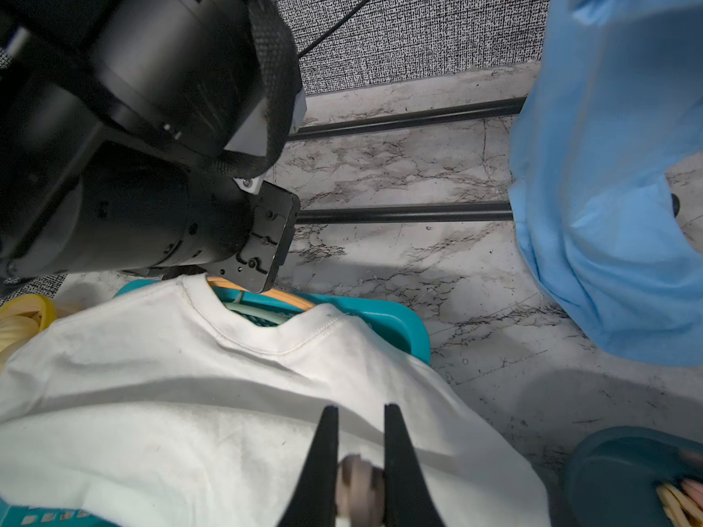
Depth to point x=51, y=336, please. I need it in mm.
About 296 mm.
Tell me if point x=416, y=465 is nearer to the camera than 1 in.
No.
